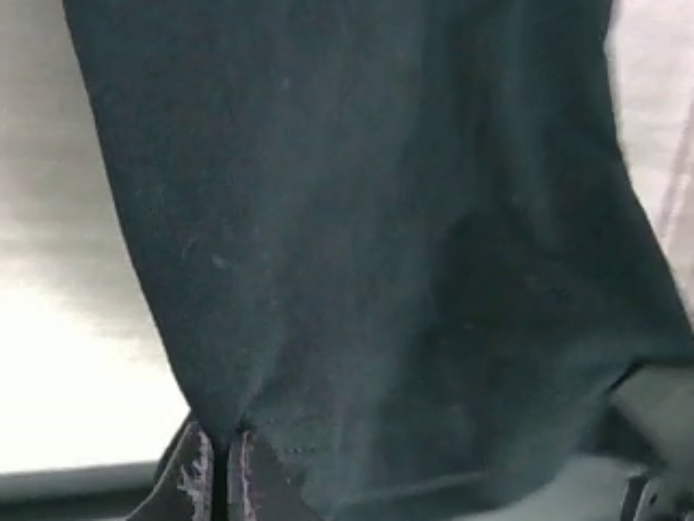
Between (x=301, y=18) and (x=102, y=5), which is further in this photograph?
(x=301, y=18)

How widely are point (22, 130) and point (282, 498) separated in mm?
165

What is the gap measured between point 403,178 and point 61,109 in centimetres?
11.4

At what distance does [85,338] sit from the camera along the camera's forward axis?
259 millimetres

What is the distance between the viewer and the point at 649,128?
379 millimetres

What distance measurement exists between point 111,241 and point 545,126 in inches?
6.02

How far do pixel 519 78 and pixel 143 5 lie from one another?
136mm

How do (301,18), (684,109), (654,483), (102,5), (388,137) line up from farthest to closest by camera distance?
(654,483), (684,109), (388,137), (301,18), (102,5)

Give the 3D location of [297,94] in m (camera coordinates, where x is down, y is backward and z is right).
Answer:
(-0.049, -0.258, -0.015)

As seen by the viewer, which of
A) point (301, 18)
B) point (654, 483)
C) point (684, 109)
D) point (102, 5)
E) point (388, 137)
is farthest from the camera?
point (654, 483)

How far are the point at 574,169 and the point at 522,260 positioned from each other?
0.118 ft

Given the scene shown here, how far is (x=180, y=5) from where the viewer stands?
0.759 ft

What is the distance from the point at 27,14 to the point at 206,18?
0.048 m

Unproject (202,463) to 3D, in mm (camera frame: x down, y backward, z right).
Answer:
(31, -125, -22)

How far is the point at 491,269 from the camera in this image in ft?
0.972

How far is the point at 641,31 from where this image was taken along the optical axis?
36.1cm

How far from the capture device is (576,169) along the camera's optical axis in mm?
301

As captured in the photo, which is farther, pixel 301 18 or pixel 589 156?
pixel 589 156

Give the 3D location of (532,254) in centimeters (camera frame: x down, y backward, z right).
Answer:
(-0.1, -29.3, 6.1)

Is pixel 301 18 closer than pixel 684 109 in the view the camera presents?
Yes

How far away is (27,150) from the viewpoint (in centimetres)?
23.6

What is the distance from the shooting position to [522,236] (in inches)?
11.69

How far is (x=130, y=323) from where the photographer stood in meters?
0.266
